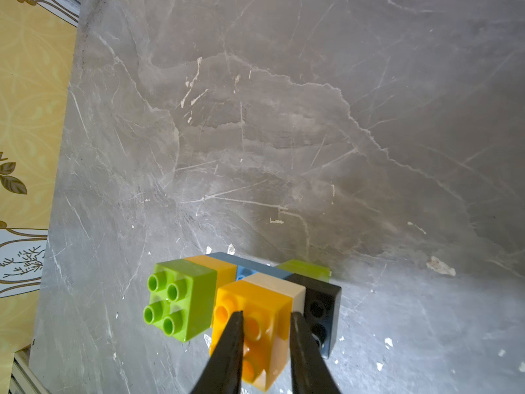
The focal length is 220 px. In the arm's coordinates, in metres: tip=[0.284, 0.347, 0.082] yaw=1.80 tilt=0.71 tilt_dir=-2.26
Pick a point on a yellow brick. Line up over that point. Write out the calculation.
Yellow brick: pixel (262, 300)
Spot straight below the gripper: (266, 323)
Error right in the picture ≈ 0.002 m
Error up in the picture ≈ 0.011 m
Picture right, in the arm's axes = (cos(yaw), sin(yaw)) = (cos(1.80), sin(1.80)) = (-0.227, 0.974)
Picture up, in the arm's axes = (-sin(yaw), cos(yaw)) = (-0.974, -0.227)
Move = error right × picture right + error up × picture up = 0.002 × (-0.227, 0.974) + 0.011 × (-0.974, -0.227) = (-0.011, -0.001) m
New position = tip + move = (0.284, 0.347) + (-0.011, -0.001) = (0.273, 0.346) m
Length of the move = √((-0.011)² + (-0.001)²) = 0.011 m
Lined up before moving (within 0.02 m)? 0.011 < 0.02, so yes
